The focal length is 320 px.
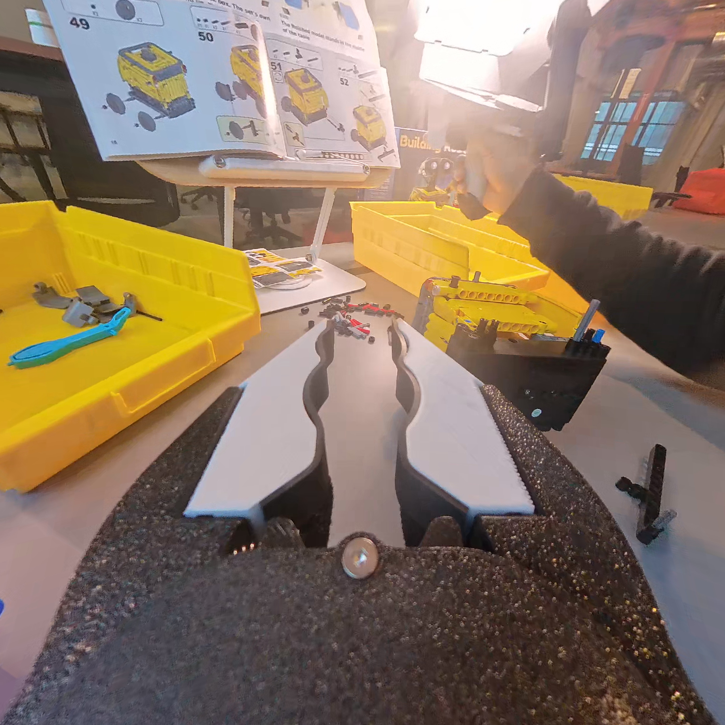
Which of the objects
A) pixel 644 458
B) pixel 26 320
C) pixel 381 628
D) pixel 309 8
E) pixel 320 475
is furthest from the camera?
pixel 309 8

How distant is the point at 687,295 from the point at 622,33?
21.870 ft

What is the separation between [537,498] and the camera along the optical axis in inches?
2.57

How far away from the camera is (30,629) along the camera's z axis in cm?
15.0

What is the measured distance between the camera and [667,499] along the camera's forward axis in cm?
23.6

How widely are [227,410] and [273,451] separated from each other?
21 millimetres

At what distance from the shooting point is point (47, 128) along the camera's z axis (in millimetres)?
1575

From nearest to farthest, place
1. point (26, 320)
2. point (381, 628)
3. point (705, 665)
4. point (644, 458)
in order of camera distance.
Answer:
point (381, 628) < point (705, 665) < point (644, 458) < point (26, 320)

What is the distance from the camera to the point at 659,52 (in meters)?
4.233

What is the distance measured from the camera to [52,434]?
18.3 centimetres

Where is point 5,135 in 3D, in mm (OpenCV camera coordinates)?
(-3253, -2078, 2940)

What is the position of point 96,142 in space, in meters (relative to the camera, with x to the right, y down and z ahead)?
(-0.231, -0.192, 0.279)

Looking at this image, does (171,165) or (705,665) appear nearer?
(705,665)

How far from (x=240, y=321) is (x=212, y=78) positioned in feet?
0.774

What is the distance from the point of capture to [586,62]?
178.04 inches

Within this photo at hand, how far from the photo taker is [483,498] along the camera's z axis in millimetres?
65

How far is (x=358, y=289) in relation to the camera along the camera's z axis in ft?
1.630

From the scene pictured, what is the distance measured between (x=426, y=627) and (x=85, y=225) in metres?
0.483

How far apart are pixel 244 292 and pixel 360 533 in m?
0.232

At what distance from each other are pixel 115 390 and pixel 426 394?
211 mm

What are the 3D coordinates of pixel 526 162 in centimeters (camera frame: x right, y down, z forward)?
(19.1, -23.3, 36.1)

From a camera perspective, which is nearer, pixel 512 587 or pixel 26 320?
pixel 512 587

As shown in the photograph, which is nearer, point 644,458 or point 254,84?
point 644,458
